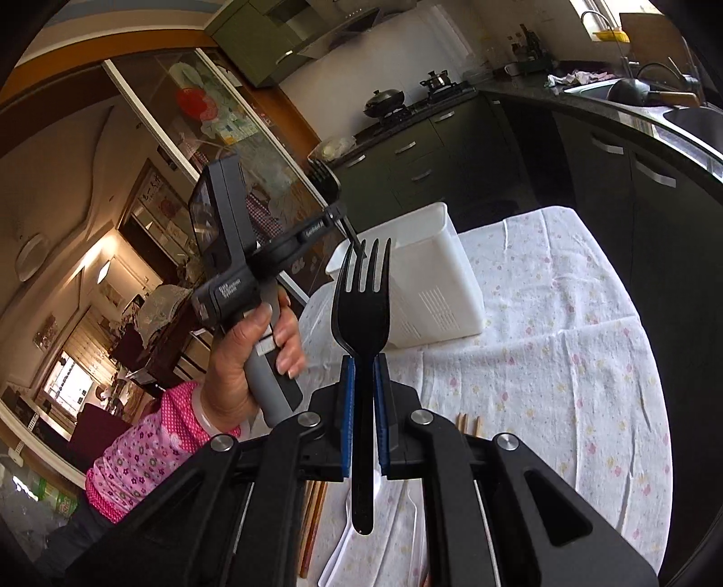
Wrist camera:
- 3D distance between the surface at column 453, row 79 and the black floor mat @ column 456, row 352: black floor mat not found
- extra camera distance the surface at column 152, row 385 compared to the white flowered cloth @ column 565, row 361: 1564 mm
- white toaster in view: no
